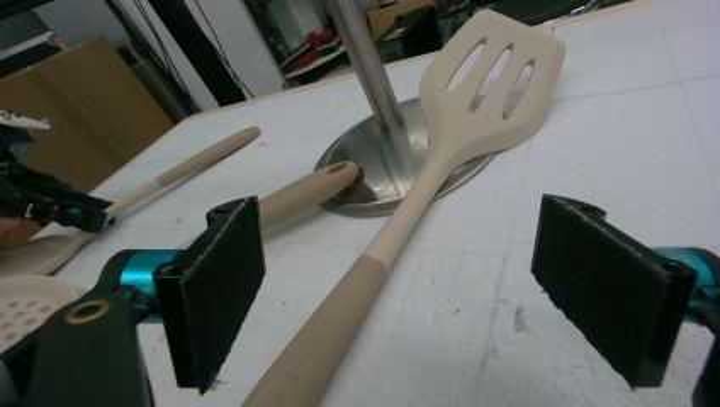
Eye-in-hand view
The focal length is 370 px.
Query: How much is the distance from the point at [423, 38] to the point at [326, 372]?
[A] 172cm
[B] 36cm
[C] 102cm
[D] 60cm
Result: A
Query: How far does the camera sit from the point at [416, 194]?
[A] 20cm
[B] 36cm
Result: A
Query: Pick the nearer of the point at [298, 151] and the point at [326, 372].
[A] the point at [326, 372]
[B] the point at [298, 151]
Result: A
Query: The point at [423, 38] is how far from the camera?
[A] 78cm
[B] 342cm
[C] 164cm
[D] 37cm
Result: C
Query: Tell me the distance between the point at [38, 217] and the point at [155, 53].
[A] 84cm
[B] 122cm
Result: B
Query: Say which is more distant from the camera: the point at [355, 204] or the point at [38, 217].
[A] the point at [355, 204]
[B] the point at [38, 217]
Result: B
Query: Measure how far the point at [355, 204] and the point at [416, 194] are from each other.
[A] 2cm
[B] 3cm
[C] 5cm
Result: C
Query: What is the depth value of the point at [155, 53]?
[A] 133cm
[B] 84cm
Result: A
